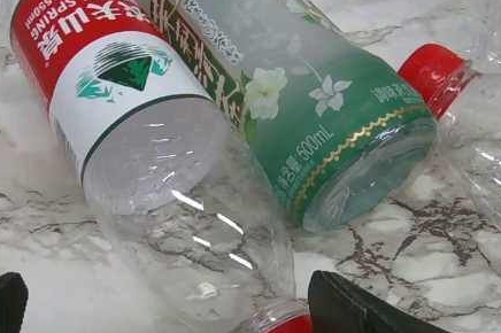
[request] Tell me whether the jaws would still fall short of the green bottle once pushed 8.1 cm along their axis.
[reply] no
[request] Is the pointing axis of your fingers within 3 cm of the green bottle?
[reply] no
